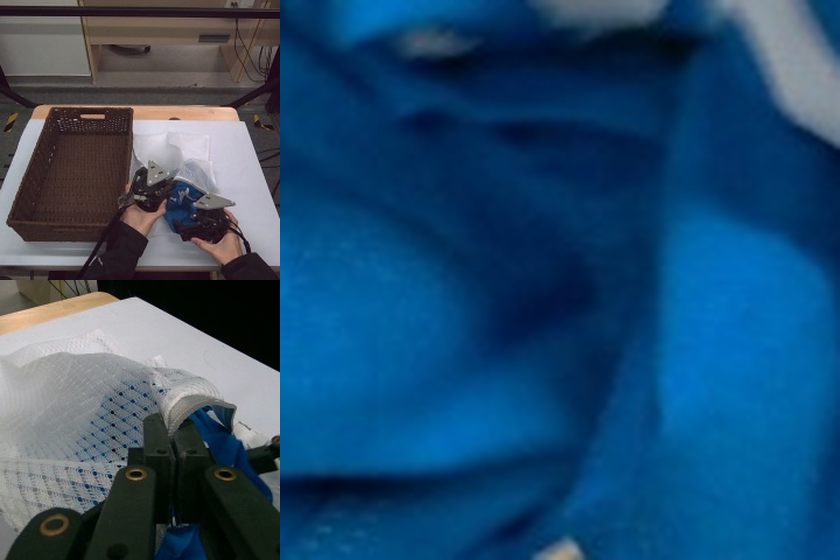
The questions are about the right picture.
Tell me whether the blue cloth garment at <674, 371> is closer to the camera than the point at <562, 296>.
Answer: yes
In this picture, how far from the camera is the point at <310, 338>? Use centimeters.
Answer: 9.8 cm
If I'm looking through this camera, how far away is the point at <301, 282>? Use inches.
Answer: 3.9 in
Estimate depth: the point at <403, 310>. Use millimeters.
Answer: 101 mm
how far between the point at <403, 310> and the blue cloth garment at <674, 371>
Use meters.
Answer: 0.032 m
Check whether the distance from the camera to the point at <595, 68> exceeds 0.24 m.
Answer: no
